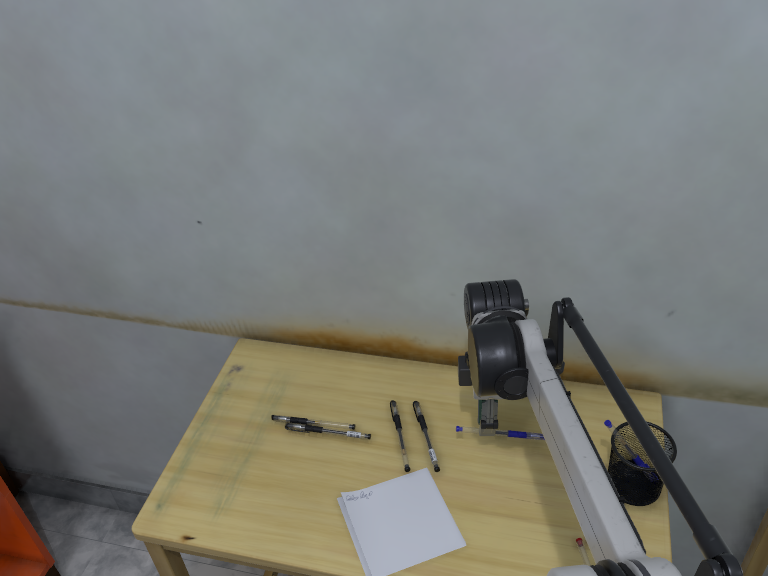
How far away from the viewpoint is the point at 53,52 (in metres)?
1.142

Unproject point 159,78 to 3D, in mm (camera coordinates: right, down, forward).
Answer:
(-348, -325, 1124)

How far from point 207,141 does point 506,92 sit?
1.604 ft

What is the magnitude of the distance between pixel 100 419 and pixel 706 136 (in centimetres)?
148.2

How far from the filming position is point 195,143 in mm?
1185

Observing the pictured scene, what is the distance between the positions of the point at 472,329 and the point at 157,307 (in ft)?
2.599

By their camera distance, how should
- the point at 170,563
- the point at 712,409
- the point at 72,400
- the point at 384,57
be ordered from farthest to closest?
the point at 72,400, the point at 712,409, the point at 170,563, the point at 384,57

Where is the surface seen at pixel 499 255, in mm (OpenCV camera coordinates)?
(187, -53, 1178)

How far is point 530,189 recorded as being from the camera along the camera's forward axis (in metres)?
1.088

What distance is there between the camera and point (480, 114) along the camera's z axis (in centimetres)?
103.2

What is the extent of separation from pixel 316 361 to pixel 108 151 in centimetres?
52.6

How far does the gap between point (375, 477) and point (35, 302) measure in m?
0.870

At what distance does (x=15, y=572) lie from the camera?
1.793 m

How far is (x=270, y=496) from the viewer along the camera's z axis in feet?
3.775

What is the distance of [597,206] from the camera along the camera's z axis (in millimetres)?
1078

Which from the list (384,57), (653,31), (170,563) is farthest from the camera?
(170,563)

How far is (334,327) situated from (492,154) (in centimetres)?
48.3

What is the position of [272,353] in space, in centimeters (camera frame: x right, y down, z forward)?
(-21.6, 12.7, 140.5)

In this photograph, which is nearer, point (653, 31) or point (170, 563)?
point (653, 31)

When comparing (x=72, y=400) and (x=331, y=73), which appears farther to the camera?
(x=72, y=400)

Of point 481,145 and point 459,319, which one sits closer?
point 481,145

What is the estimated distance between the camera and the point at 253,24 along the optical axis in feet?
3.379

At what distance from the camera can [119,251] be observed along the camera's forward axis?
138.9 centimetres
